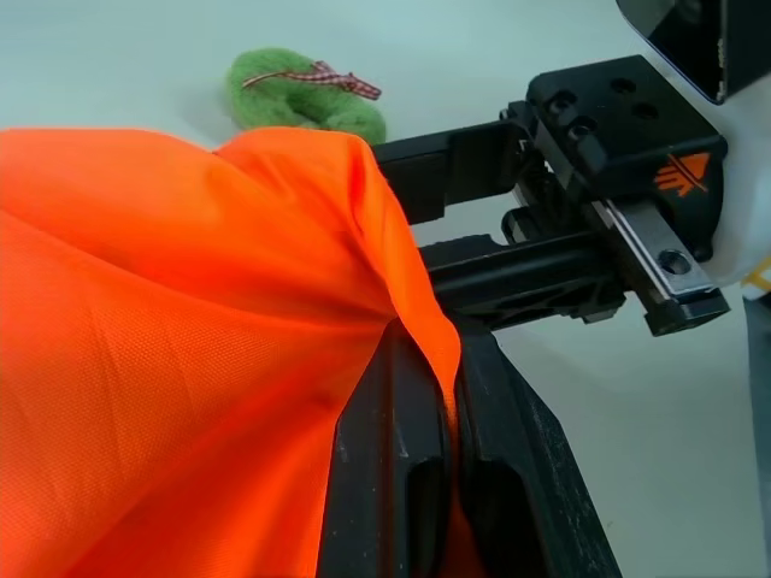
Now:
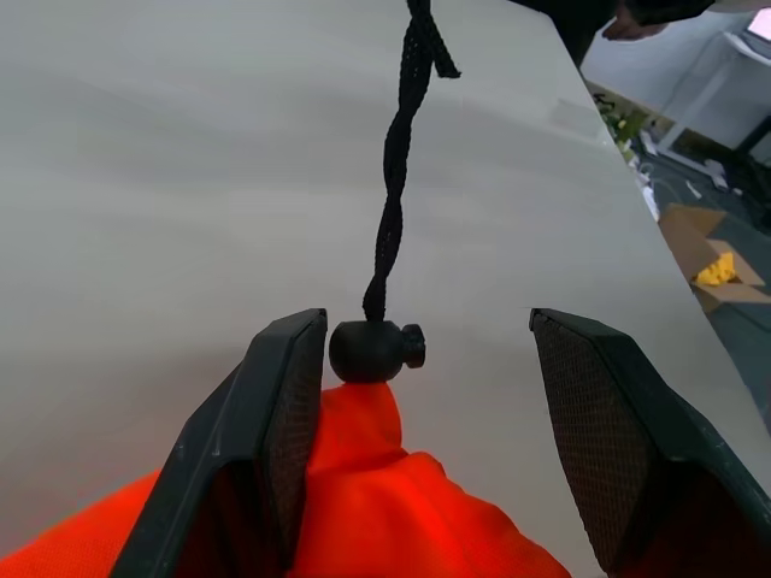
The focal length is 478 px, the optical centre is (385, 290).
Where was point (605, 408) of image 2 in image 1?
on the gripper
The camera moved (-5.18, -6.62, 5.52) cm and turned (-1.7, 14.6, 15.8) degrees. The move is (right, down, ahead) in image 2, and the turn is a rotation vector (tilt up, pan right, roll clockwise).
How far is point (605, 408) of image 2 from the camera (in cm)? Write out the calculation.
Same point in image 1: it moves with the camera, so can't triangulate
Estimated depth ≈ 7.1 cm
